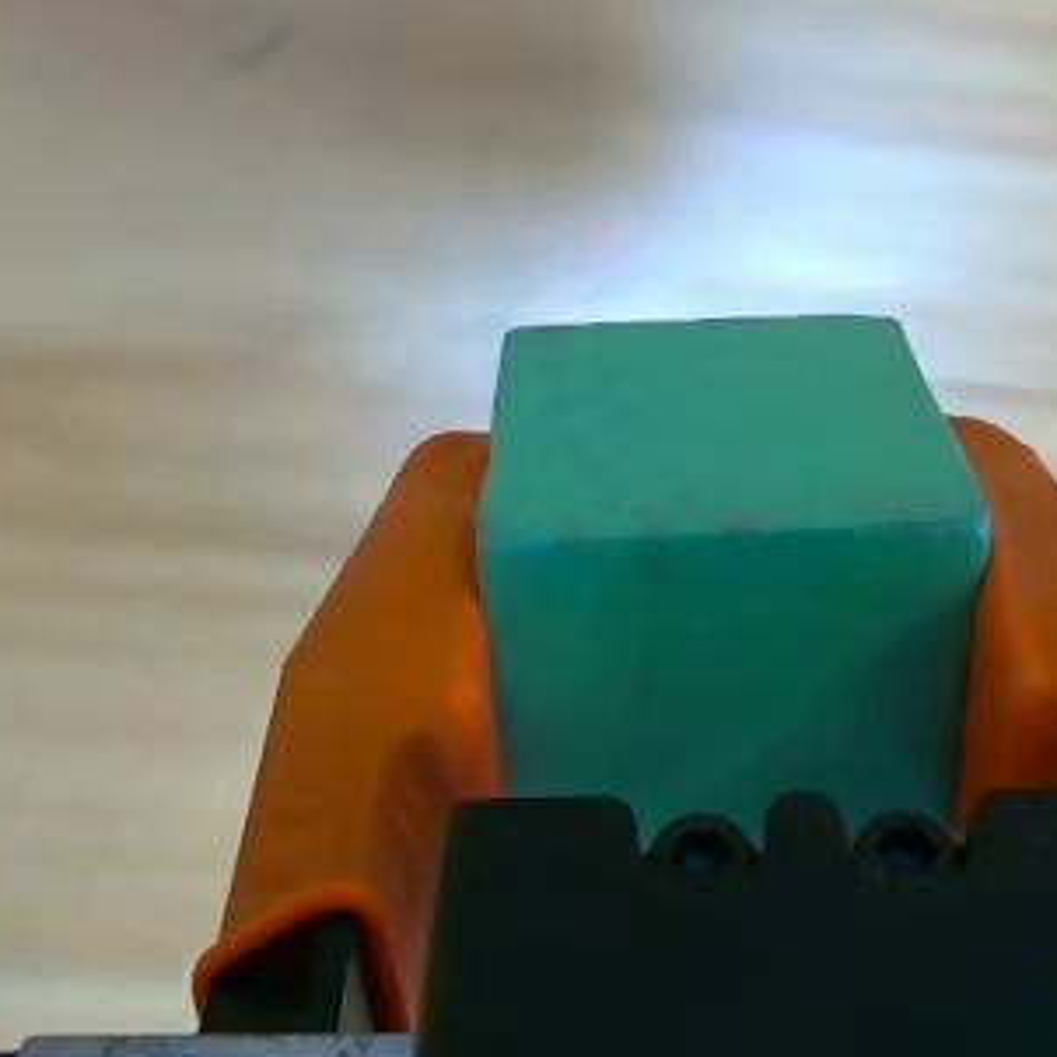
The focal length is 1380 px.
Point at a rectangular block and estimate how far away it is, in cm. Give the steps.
Location: (736, 512)
Edges: (481, 585), (984, 566)
Apparent size = √((984 - 481)² + (585 - 566)²) = 503 px
True size ≈ 4.1 cm
Distance from the camera = focal length · true size / apparent size = 1380 · 4.1 / 503 = 11.2 cm
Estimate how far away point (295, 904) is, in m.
0.087
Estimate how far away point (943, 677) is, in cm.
11.8
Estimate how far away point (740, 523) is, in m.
0.112
